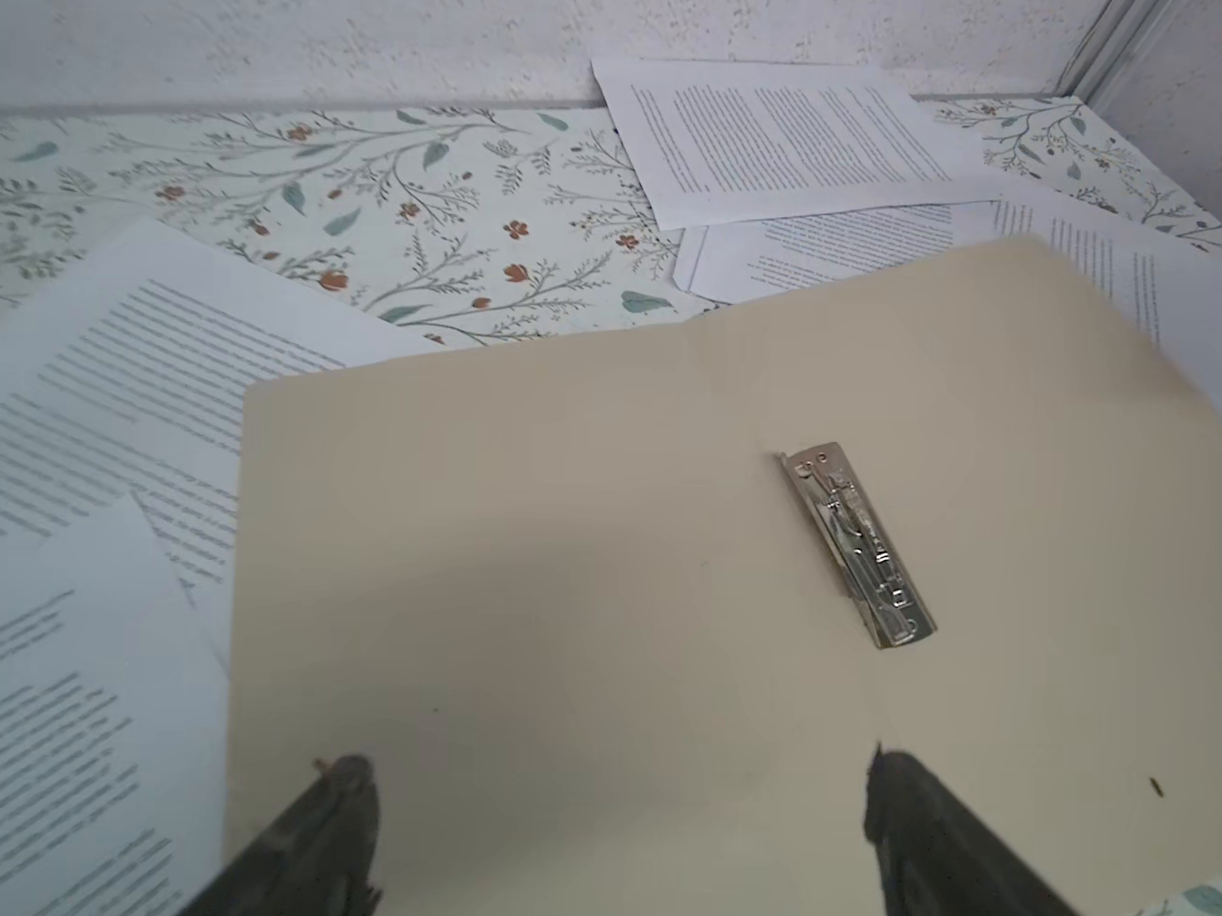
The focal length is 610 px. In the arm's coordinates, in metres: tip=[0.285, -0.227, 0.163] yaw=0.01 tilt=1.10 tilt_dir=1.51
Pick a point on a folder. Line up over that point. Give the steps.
Folder: at (550, 608)
Spot straight below the gripper: (566, 867)
Offset right in the picture: about -0.011 m
Offset up in the picture: about 0.089 m
Picture right, in the arm's axes = (cos(yaw), sin(yaw)) = (cos(0.01), sin(0.01)) = (1.000, 0.010)
Picture up, in the arm's axes = (-sin(yaw), cos(yaw)) = (-0.010, 1.000)
Move = offset right * picture right + offset up * picture up = -0.011 * (1.000, 0.010) + 0.089 * (-0.010, 1.000) = (-0.012, 0.089) m
New position = tip + move = (0.285, -0.227) + (-0.012, 0.089) = (0.273, -0.138) m
Length of the move = sqrt((-0.012)^2 + 0.089^2) = 0.090 m
Lined up to begin with (within 0.02 m)? 0.090 >= 0.02, so no
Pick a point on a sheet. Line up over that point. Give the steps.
Sheet: at (87, 406)
Spot straight below the gripper: (566, 867)
Offset right in the picture: about -0.236 m
Offset up in the picture: about 0.175 m
Picture right, in the arm's axes = (cos(yaw), sin(yaw)) = (cos(0.01), sin(0.01)) = (1.000, 0.010)
Picture up, in the arm's axes = (-sin(yaw), cos(yaw)) = (-0.010, 1.000)
Move = offset right * picture right + offset up * picture up = -0.236 * (1.000, 0.010) + 0.175 * (-0.010, 1.000) = (-0.238, 0.173) m
New position = tip + move = (0.285, -0.227) + (-0.238, 0.173) = (0.047, -0.054) m
Length of the move = sqrt((-0.238)^2 + 0.173^2) = 0.294 m
Lined up to begin with (within 0.02 m)? 0.294 >= 0.02, so no
